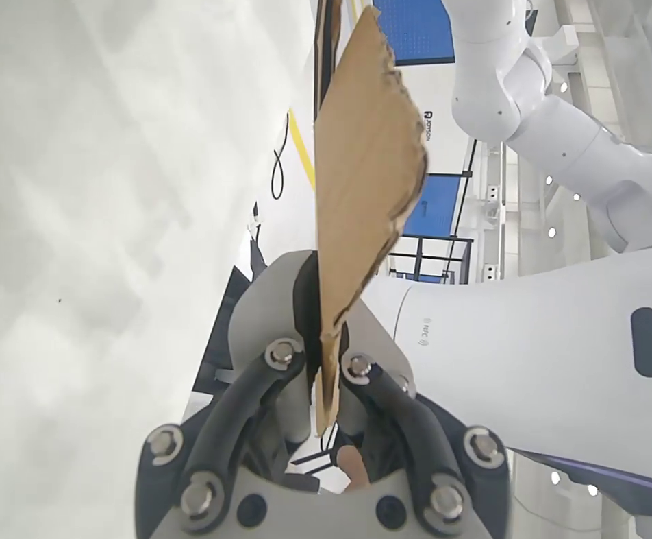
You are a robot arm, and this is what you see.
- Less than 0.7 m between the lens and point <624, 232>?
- yes
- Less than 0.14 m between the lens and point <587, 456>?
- no
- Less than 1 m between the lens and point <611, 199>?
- yes
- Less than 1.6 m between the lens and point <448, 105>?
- no
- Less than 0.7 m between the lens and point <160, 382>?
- yes
